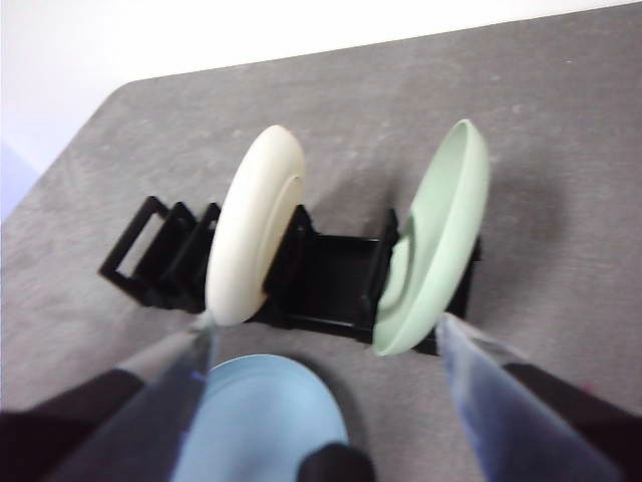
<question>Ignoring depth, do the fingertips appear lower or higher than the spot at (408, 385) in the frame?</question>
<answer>Higher</answer>
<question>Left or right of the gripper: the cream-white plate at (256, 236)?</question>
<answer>Left</answer>
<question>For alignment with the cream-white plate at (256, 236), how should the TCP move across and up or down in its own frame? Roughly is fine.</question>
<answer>Left by 57 millimeters; down by 54 millimeters</answer>
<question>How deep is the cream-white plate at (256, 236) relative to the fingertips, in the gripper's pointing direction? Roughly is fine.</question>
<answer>218 millimeters</answer>
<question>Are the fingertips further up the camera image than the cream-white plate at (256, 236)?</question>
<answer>No</answer>
